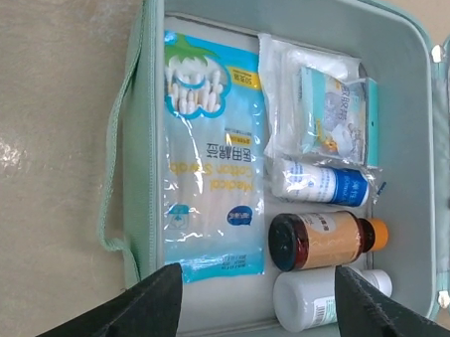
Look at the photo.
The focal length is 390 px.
how far the orange cap from gripper fingers
Measure in centimetres.

20.9 cm

